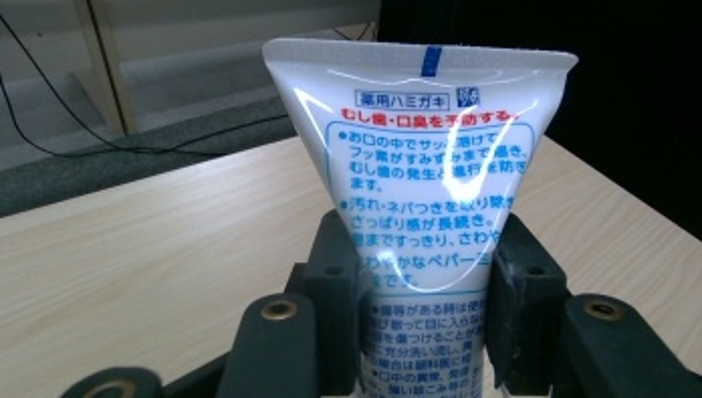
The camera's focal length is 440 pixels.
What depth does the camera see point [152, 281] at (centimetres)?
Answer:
31.7 centimetres
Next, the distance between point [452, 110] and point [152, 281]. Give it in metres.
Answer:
0.293 metres
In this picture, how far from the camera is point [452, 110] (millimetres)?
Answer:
84 millimetres
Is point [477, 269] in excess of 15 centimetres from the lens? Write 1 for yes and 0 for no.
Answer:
0
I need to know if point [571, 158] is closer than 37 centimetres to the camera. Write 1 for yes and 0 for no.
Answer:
0
